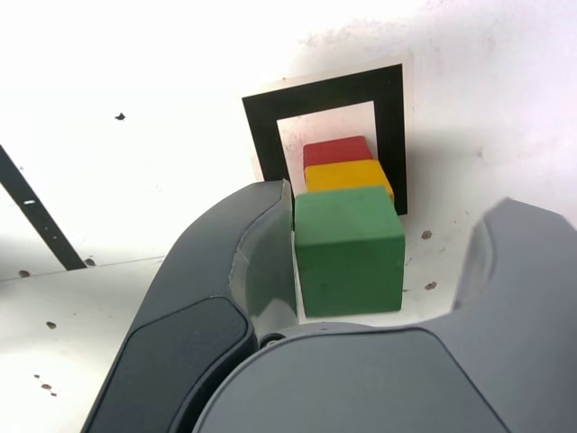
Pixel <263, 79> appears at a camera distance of 211 mm.
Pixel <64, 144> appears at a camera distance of 237 mm.
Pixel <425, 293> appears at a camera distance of 304 mm.
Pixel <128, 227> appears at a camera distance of 274 mm.
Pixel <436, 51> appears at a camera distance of 200 mm.
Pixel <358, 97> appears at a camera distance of 215 mm.
